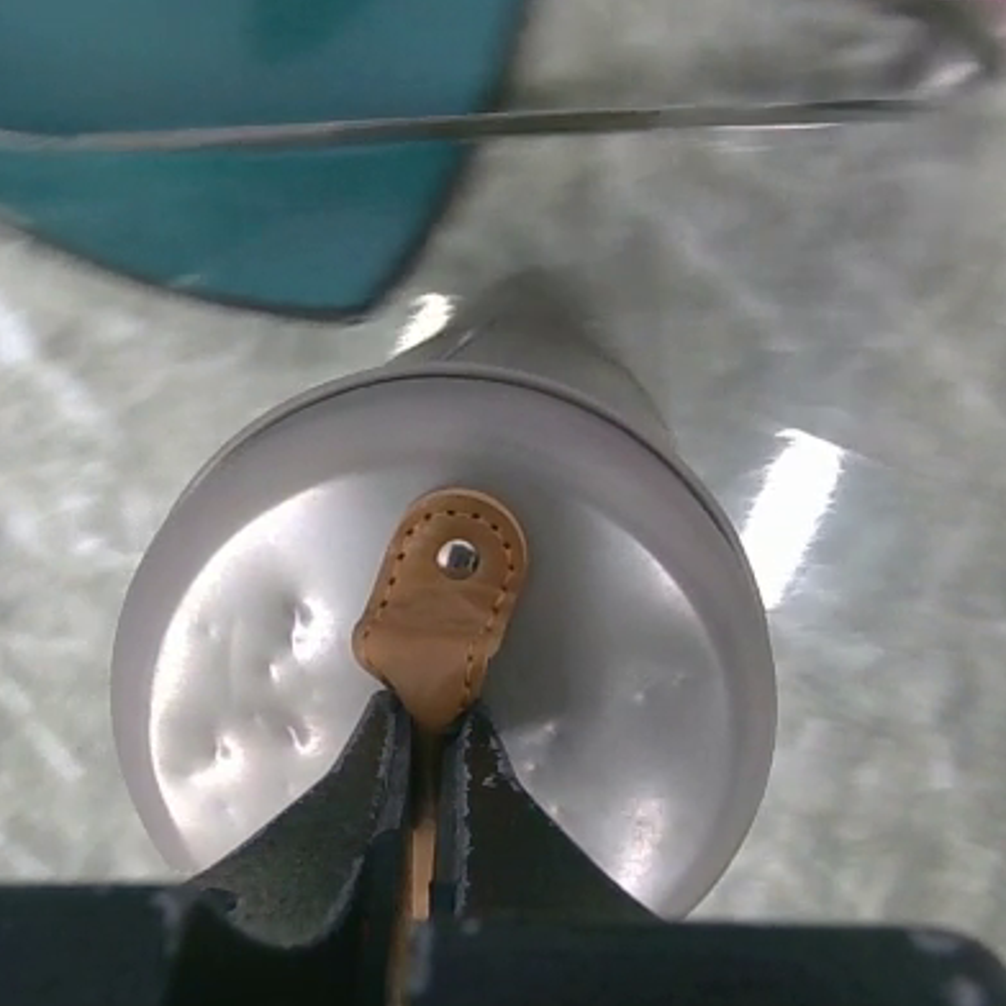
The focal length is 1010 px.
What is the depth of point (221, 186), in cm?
26.0
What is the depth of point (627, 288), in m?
0.28
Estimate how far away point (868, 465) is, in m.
0.29
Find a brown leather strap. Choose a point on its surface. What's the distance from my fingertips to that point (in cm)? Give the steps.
Where the fingertips would meet: at (444, 719), depth ~ 14.9 cm
Brown leather strap: at (427, 637), depth ~ 13.3 cm
Forward = object depth - fingertip depth = 13.3 - 14.9 = -1.6 cm
Right of the fingertips ~ -0.2 cm
Down from the fingertips ~ -1.3 cm
Straight-line distance = sqrt(forward**2 + right**2 + down**2) = sqrt((-1.6)**2 + (-0.2)**2 + (-1.3)**2) = 2.1 cm
